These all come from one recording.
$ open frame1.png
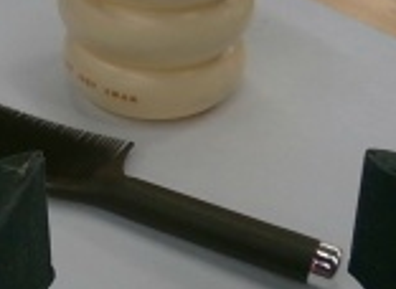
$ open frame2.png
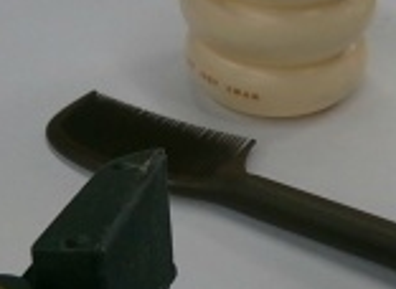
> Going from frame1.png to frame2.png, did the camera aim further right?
no
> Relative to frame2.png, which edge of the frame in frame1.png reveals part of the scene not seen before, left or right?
right
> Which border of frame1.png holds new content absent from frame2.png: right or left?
right
